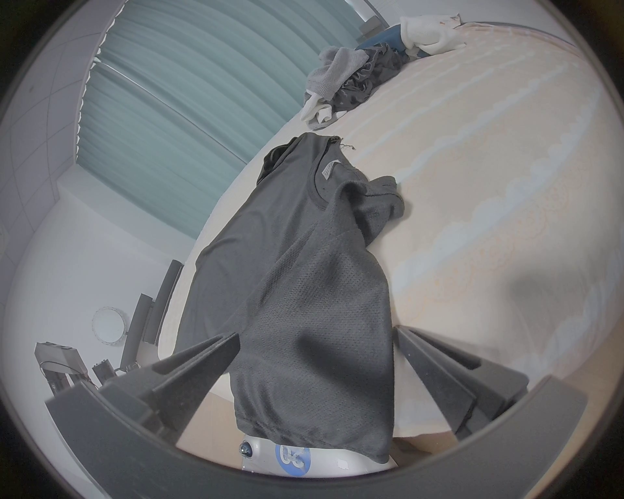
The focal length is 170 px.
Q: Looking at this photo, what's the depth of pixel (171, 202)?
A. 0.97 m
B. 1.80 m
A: B
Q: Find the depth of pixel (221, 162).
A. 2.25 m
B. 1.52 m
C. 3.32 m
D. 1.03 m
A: B
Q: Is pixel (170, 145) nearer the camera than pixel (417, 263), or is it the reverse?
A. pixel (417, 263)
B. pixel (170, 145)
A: A
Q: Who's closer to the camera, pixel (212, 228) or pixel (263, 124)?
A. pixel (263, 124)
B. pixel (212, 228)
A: B
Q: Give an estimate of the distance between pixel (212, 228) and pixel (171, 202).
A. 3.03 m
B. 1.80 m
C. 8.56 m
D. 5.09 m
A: B
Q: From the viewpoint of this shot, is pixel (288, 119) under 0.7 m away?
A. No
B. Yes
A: A
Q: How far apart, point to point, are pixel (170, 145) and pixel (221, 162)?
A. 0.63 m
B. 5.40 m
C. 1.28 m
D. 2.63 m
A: A
